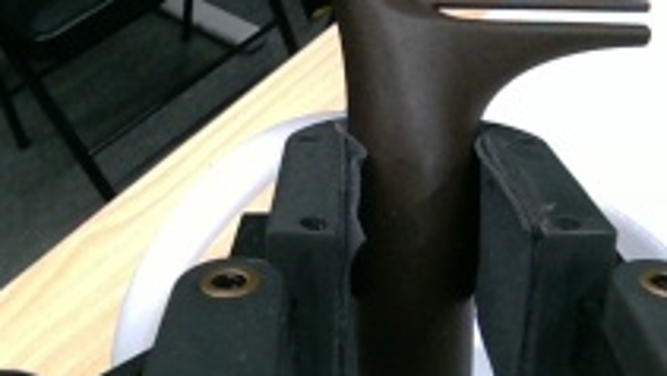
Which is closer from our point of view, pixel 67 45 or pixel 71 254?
pixel 71 254

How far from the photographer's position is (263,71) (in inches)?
57.09

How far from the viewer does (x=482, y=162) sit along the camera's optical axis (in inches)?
3.83

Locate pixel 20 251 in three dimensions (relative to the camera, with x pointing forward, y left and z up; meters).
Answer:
(1.243, 0.554, -0.112)

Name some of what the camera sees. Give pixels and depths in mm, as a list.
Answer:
- comb [412, 86]: 98 mm

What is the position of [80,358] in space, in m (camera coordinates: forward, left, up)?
(0.300, 0.108, -0.073)

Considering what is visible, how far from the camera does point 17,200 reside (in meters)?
1.329

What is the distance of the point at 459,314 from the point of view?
0.102 m

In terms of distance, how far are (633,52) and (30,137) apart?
1359mm

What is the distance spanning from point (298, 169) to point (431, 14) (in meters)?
0.030

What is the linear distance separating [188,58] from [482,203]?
1497 millimetres

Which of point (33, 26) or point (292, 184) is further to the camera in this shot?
point (33, 26)

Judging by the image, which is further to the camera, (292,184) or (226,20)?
(226,20)

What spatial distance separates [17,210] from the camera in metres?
1.312

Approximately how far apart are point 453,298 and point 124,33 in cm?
166.1

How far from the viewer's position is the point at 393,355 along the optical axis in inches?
3.96

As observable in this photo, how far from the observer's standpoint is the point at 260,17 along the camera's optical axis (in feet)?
5.230

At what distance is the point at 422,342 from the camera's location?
0.100 m
